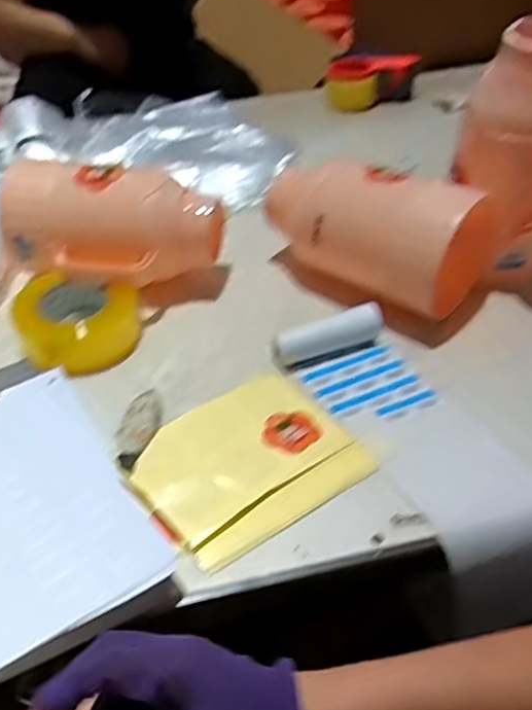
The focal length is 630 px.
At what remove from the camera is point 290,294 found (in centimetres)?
77.9

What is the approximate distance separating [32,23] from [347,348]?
902mm

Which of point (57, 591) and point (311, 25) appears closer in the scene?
point (57, 591)

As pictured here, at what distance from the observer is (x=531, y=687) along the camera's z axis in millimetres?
351

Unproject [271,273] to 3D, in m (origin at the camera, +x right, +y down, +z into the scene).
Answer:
(0.004, -0.098, 0.813)

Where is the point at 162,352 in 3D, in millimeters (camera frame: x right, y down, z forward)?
(-118, -1, 715)

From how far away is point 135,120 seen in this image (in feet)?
3.687

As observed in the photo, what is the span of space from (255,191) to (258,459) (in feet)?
1.597

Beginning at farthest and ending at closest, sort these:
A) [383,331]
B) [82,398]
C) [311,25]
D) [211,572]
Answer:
[311,25] > [383,331] > [82,398] > [211,572]

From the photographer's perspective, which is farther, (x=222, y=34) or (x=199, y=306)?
(x=222, y=34)

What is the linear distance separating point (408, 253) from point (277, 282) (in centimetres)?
16.5

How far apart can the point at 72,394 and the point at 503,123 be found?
53.4 centimetres

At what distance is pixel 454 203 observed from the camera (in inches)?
27.32

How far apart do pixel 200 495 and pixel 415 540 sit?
19.1cm

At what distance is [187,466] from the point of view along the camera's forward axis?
1.890 feet

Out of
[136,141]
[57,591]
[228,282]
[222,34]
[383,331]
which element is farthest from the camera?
[222,34]

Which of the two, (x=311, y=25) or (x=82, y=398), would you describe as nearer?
(x=82, y=398)

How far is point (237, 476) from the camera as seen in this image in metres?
0.577

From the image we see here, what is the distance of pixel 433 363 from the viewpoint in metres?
0.710

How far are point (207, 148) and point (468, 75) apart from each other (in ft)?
1.647

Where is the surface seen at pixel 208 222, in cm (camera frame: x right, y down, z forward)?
(-6.9, -14.9, 75.9)

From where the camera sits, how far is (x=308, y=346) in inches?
27.28

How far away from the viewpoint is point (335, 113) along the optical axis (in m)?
1.151
